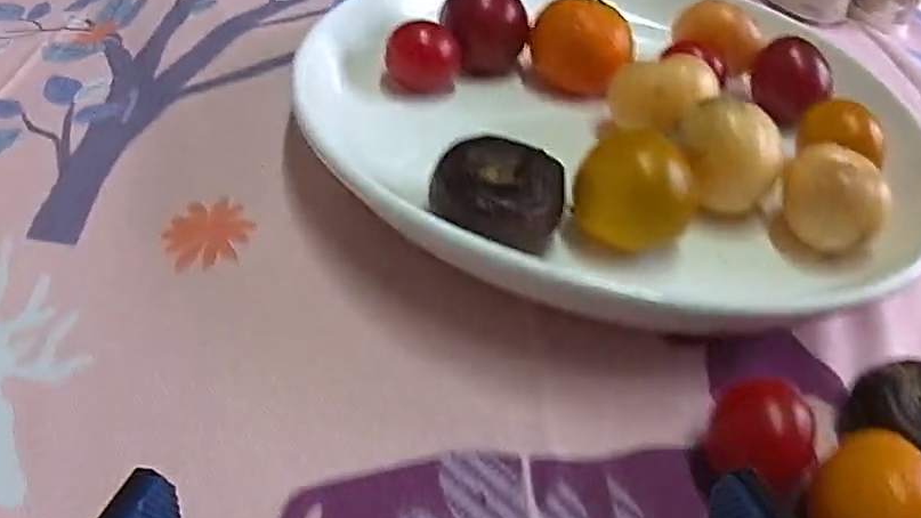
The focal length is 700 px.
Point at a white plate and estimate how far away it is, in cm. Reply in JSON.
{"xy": [373, 136], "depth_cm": 25.2}
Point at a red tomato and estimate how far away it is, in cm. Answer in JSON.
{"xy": [760, 430], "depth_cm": 15.3}
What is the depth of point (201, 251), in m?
0.221
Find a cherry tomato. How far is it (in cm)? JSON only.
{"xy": [418, 54], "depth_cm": 26.5}
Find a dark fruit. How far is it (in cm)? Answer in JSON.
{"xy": [500, 188], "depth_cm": 19.8}
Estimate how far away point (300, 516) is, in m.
0.160
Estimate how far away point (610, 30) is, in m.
0.267
